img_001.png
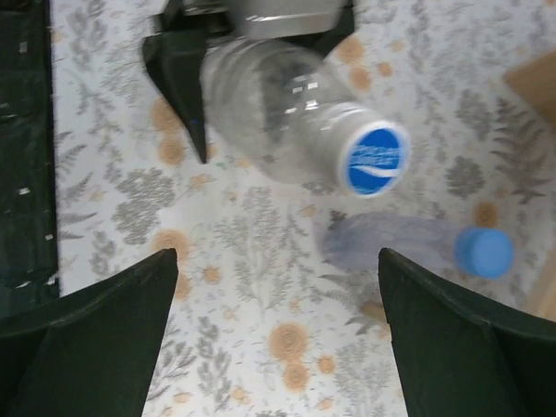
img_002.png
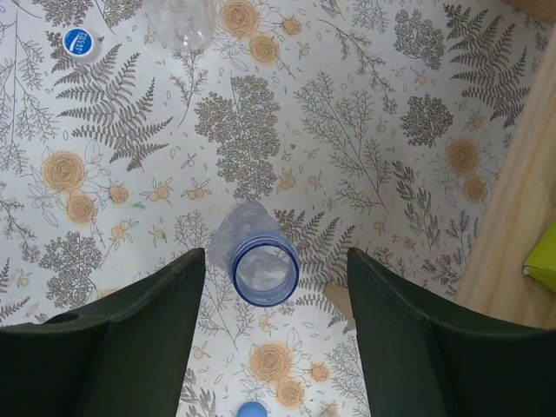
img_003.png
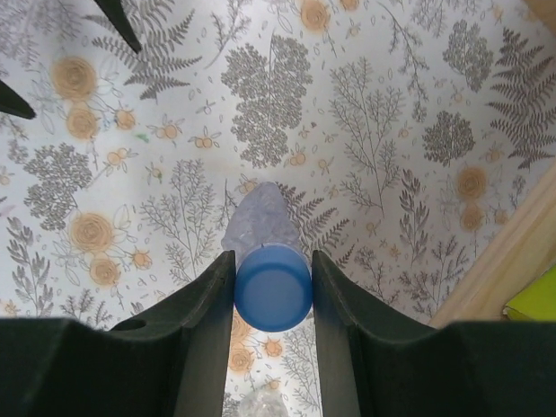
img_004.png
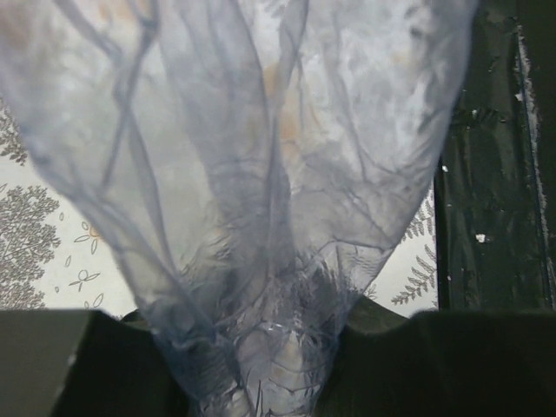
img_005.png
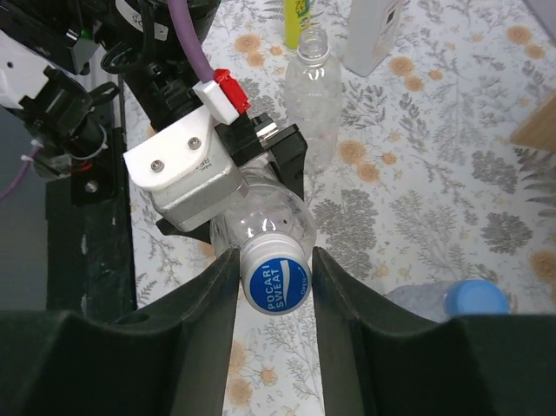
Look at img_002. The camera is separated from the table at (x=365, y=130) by 0.372 m.
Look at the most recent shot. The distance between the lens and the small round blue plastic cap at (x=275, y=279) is 0.137 m.
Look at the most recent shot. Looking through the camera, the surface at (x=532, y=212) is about 0.446 m away.
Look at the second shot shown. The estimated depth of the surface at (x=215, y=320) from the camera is 0.358 m.
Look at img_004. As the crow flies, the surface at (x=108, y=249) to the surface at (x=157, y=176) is 0.066 m.
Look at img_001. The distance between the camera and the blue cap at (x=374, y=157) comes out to 0.126 m.
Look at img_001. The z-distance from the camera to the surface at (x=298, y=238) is 0.428 m.
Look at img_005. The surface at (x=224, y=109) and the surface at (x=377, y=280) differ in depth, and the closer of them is the surface at (x=224, y=109).
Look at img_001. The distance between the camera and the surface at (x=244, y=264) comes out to 0.412 m.
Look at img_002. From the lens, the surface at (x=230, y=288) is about 0.360 m away.
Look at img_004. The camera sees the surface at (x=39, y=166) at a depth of 0.245 m.
